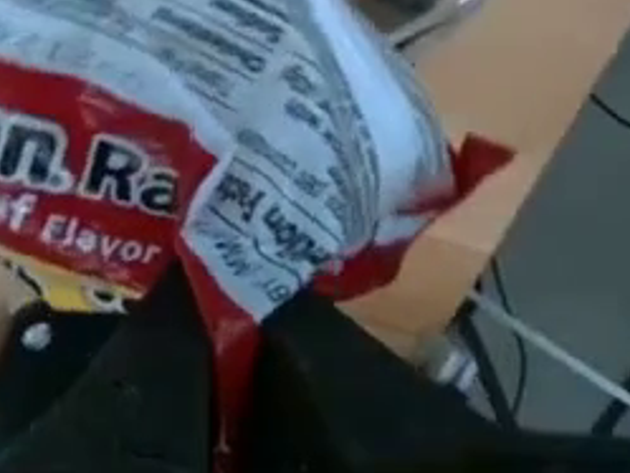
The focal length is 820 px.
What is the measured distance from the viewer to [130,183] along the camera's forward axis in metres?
0.094

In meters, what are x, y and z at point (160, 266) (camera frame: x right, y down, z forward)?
(-0.018, 0.004, 0.097)

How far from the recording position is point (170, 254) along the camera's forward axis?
96 millimetres

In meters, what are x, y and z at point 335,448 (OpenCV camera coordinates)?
(0.001, 0.016, 0.066)

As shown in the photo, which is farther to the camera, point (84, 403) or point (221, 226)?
point (221, 226)

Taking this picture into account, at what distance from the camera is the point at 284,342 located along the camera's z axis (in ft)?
0.269

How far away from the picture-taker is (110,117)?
9.3cm

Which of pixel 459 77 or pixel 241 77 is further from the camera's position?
pixel 459 77

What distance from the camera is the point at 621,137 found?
1.545 m

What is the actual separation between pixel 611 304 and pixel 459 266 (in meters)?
1.499

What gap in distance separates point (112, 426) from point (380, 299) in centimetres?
29.6

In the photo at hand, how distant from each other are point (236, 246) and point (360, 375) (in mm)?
23

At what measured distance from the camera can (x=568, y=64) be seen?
352 mm

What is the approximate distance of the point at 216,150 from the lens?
0.094 m

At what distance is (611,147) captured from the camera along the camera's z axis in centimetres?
155.0

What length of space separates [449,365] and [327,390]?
0.309 metres
